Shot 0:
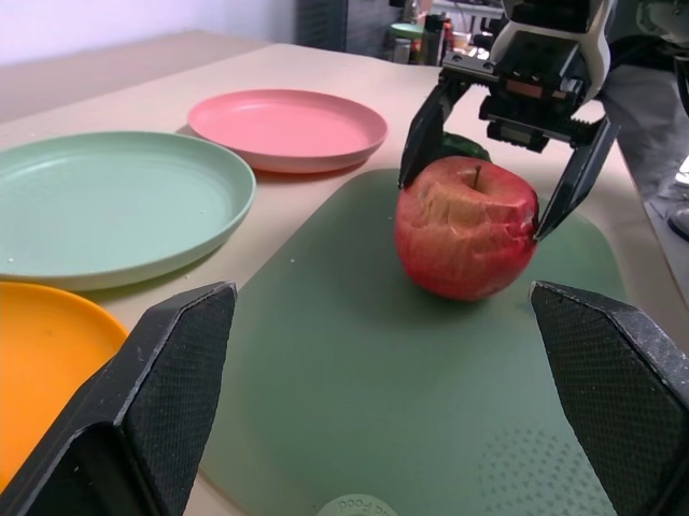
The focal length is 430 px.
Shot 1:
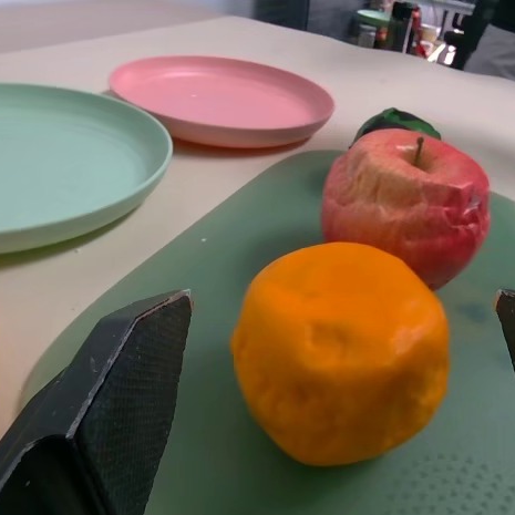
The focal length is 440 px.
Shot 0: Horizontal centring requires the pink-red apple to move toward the left.
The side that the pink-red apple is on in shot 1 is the right.
